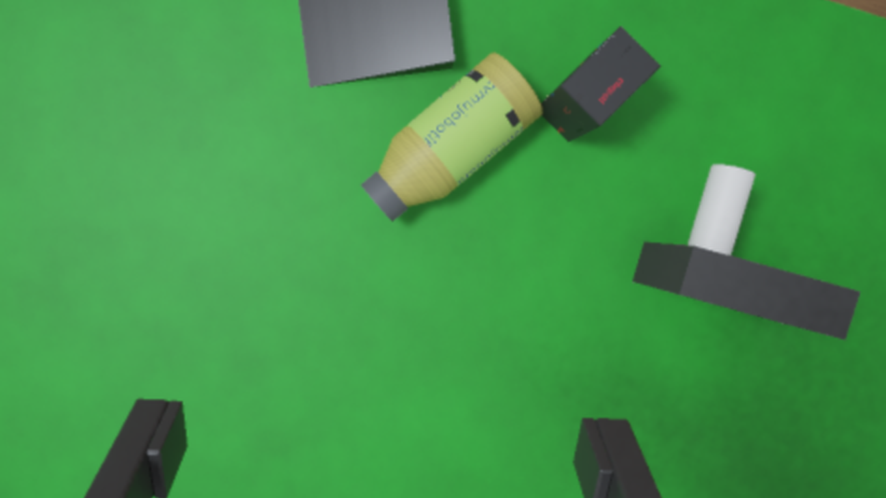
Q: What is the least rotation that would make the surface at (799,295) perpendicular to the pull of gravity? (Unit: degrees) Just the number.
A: 0
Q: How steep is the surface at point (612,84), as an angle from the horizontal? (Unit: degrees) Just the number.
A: 0
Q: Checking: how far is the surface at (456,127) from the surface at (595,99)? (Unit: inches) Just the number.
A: 3.1
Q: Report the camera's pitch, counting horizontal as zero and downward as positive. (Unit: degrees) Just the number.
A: 86
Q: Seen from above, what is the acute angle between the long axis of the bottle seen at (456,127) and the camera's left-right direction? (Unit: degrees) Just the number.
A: 40
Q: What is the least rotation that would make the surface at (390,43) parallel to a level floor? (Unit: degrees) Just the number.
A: 15
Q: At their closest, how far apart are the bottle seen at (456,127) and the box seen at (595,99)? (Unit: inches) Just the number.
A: 0.2
